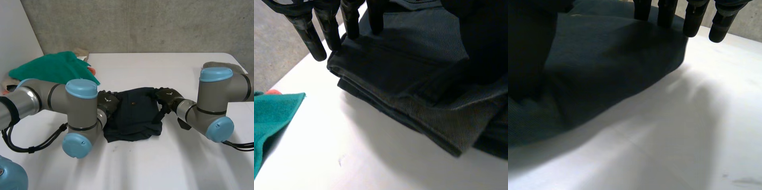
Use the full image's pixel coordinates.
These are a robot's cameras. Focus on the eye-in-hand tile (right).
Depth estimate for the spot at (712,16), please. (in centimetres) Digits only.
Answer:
54.9
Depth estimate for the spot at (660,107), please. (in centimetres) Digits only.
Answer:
16.0
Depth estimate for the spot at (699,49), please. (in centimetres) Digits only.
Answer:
32.6
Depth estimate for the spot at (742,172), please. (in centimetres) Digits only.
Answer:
11.2
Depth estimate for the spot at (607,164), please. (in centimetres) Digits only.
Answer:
10.5
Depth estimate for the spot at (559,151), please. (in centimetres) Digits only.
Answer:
10.9
